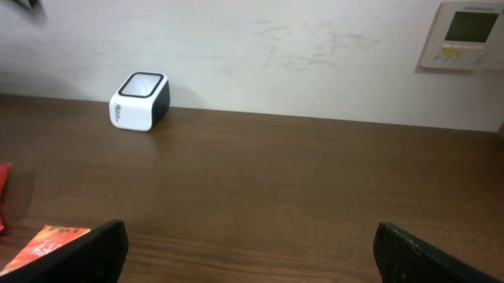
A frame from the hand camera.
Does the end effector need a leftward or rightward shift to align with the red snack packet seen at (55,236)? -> Left, I think.
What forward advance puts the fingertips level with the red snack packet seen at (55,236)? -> Estimated 0.12 m.
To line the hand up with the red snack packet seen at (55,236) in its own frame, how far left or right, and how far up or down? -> Move the gripper 0.20 m left and 0.12 m down.
